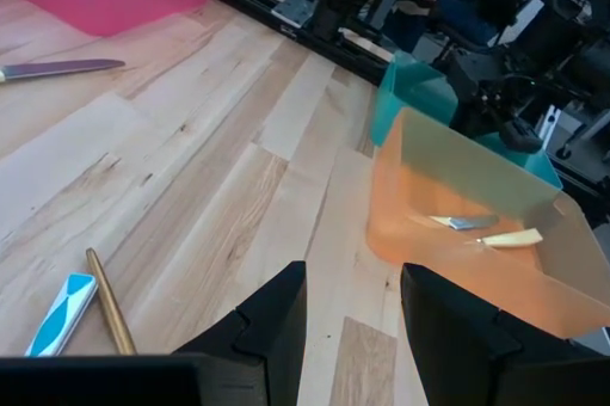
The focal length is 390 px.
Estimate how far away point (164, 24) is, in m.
0.463
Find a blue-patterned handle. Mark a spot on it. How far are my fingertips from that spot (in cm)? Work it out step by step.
Where the fingertips would meet: at (355, 279), depth ≈ 11.0 cm
Blue-patterned handle: at (80, 287), depth ≈ 21.3 cm
Ahead = object depth - fingertip depth = 21.3 - 11.0 = 10.3 cm
Right of the fingertips ≈ -14.2 cm
Down from the fingertips ≈ 2.3 cm
Straight-line distance = sqrt(ahead^2 + right^2 + down^2) = sqrt(10.3^2 + (-14.2)^2 + 2.3^2) = 17.7 cm
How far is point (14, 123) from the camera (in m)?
0.280
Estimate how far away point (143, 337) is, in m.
0.222
